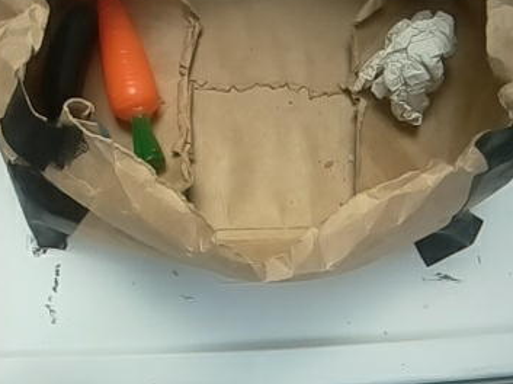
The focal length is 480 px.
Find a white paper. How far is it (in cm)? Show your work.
Position in the image: (406, 72)
Opposite edges: (385, 47), (442, 76)
Span in pixels = √((442 − 385)² + (76 − 47)²) = 64 px
Actual span ≈ 3.5 cm
Depth = focal length × actual span / span in pixels = 480 × 3.5 / 64 = 26.2 cm
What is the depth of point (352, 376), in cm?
28.3
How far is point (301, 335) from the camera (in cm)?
28.6
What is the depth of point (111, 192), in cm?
17.7
